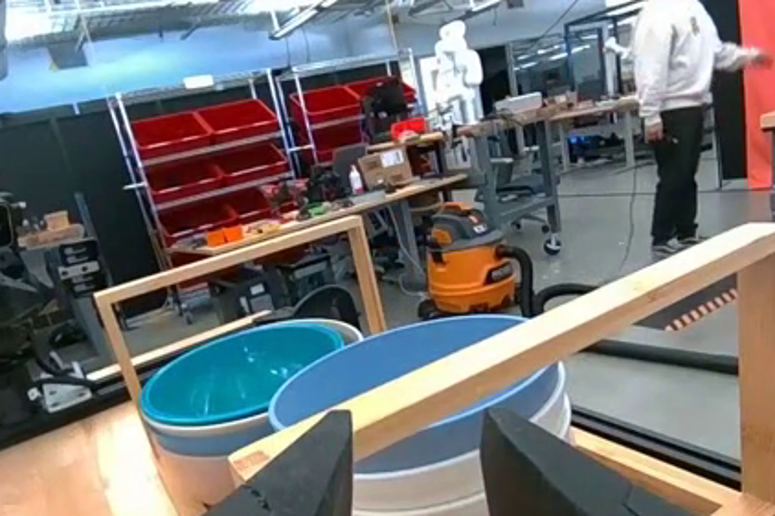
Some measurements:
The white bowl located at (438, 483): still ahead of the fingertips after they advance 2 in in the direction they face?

yes

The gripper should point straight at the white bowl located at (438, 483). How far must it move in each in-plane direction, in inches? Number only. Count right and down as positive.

0.9, 3.4

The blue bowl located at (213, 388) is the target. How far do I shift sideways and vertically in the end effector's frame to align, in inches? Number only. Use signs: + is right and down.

-5.0, 6.1

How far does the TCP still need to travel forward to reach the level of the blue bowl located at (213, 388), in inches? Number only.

13.3

